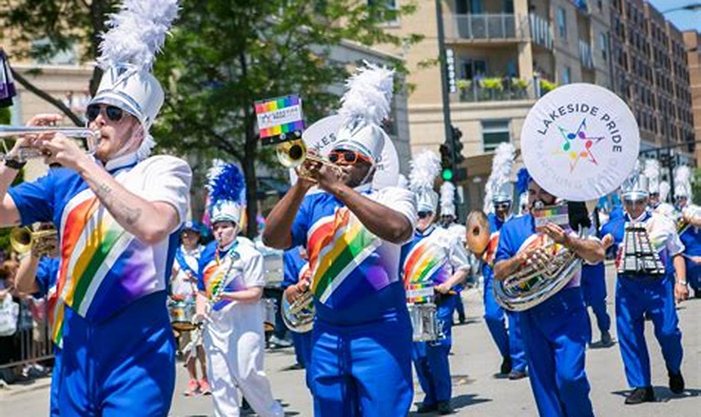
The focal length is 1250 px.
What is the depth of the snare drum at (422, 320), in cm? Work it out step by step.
Endpoints: (421, 303), (428, 341)
Actual span ≈ 30.7 cm
Apparent span = √((428 − 421)² + (341 − 303)²) = 39 px
Depth = focal length × actual span / apparent span = 1250 × 30.7 / 39 = 984.0 cm
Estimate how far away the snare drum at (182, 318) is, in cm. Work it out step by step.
Endpoints: (181, 300), (181, 331)
Actual span ≈ 29.0 cm
Apparent span = 331 − 300 = 31 px
Depth = focal length × actual span / apparent span = 1250 × 29.0 / 31 = 1169.4 cm
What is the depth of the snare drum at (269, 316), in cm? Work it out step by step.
Endpoints: (269, 298), (272, 331)
Actual span ≈ 29.7 cm
Apparent span = √((272 − 269)² + (331 − 298)²) = 33 px
Depth = focal length × actual span / apparent span = 1250 × 29.7 / 33 = 1125.0 cm
